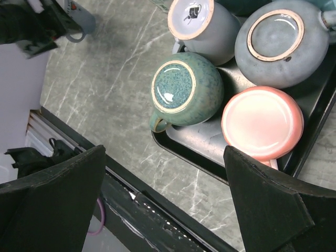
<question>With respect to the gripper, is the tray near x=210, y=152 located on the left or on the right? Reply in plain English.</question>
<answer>The side of the gripper that the tray near x=210, y=152 is on is the right.</answer>
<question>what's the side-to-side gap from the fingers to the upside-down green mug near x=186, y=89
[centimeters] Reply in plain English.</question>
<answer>For the fingers to line up with the upside-down green mug near x=186, y=89, the hand should shift 2.4 cm to the right.</answer>
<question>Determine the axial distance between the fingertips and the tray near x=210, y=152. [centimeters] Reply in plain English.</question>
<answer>The tray near x=210, y=152 lies ahead of the gripper tips, along the gripper axis, by 10.4 cm.</answer>
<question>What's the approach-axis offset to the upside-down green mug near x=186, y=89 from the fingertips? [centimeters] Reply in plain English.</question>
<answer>Depth-wise, along the approach, the upside-down green mug near x=186, y=89 lies in front of the fingers by 12.9 cm.</answer>
